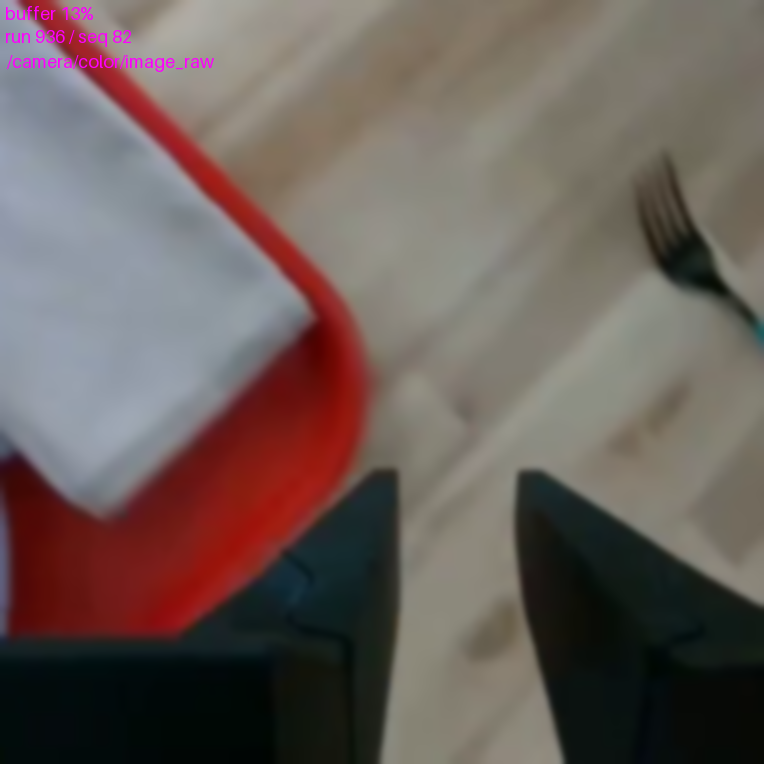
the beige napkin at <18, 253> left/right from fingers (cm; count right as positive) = -16.2
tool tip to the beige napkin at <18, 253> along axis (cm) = 17.2
